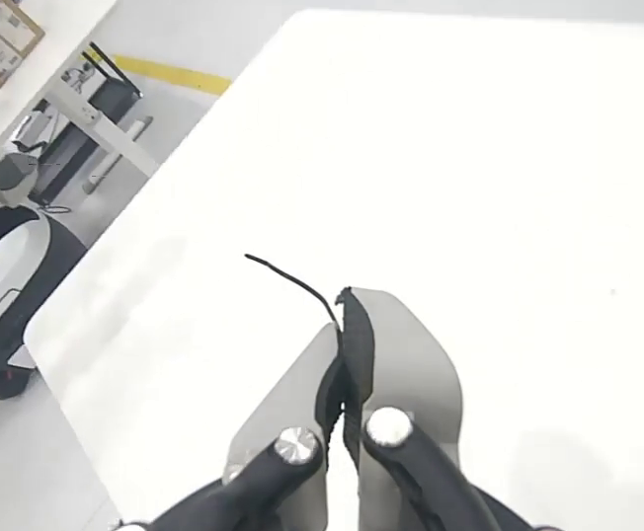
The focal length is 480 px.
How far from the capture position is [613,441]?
0.23 m

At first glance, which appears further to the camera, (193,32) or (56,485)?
(193,32)

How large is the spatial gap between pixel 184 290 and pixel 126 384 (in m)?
0.11

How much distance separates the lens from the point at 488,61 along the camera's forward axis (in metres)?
0.43

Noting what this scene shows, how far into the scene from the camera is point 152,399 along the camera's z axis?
41.6 cm

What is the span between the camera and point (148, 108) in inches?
87.74

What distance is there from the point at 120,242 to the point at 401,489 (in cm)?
57.2

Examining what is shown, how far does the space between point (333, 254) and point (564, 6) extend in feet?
4.32

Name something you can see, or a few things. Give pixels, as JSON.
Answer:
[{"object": "zip tie", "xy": [305, 287]}]

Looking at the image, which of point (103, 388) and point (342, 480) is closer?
point (342, 480)

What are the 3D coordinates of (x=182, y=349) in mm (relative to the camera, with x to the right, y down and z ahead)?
(-131, 84, 432)

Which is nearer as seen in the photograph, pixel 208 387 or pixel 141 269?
pixel 208 387

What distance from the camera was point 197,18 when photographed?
243.0 cm

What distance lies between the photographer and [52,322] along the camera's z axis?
56.6cm

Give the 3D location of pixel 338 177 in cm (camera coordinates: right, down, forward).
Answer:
(2.1, -8.2, 44.9)

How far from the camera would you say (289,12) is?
79.24 inches

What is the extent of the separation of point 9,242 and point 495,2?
1.78 m

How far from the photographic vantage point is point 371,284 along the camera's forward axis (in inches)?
14.36
